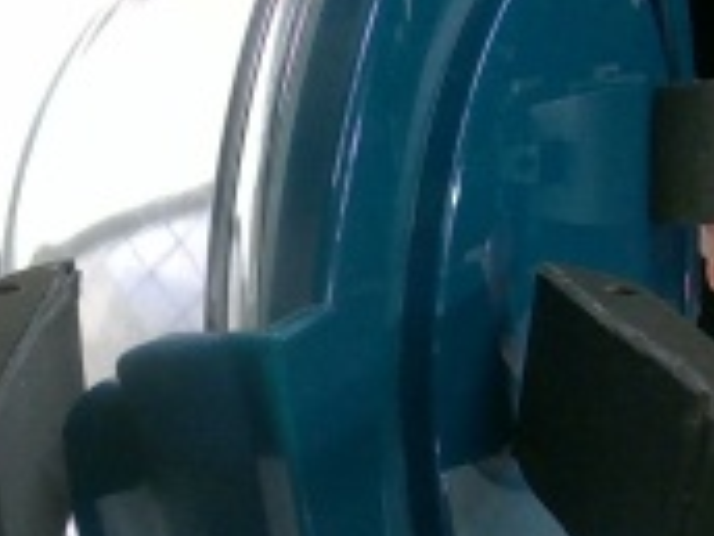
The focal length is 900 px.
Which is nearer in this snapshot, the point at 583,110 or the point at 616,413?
the point at 616,413

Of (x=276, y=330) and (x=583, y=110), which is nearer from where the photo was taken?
(x=276, y=330)

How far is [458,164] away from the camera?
0.104 metres

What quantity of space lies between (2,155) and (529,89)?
0.372 meters

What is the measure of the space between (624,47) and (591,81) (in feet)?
0.061

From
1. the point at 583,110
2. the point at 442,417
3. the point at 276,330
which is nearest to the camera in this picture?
the point at 276,330

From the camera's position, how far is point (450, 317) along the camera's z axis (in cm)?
10.3

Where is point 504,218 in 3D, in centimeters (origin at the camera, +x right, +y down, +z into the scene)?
(1.8, -0.6, 11.8)

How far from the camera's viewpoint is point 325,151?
8.9cm

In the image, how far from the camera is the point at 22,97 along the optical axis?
473mm

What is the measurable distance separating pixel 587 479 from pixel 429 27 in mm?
52

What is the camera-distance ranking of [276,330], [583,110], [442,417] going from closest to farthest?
[276,330], [442,417], [583,110]

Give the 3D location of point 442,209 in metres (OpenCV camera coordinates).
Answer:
(0.009, -0.006, 0.101)

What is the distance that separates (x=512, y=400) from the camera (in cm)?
12.1

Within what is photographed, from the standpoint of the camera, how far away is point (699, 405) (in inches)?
3.08

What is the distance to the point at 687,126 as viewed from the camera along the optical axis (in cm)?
16.7

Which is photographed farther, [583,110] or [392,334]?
[583,110]

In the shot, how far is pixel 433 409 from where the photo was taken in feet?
0.322

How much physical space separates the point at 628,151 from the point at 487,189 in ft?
0.207

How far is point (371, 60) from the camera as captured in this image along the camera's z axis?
0.091m

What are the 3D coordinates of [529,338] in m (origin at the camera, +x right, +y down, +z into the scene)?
(0.021, 0.009, 0.115)

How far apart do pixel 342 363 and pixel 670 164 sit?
0.105m

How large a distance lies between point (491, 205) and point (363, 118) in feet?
0.099
